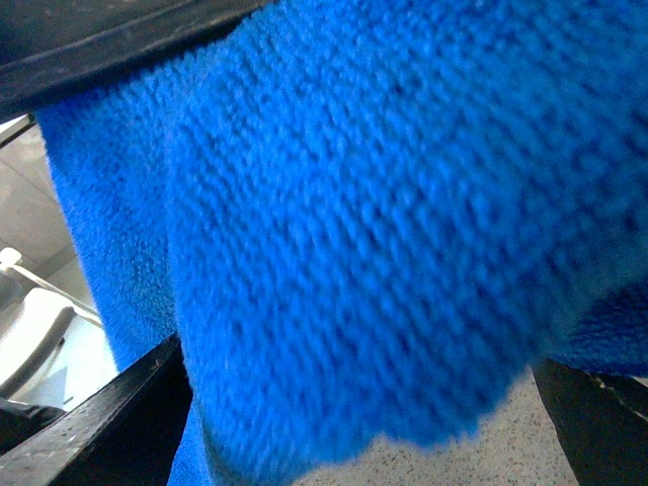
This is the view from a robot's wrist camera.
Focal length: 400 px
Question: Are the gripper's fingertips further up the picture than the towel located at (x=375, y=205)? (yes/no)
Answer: No

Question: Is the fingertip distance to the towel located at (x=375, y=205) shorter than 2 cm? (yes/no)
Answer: No

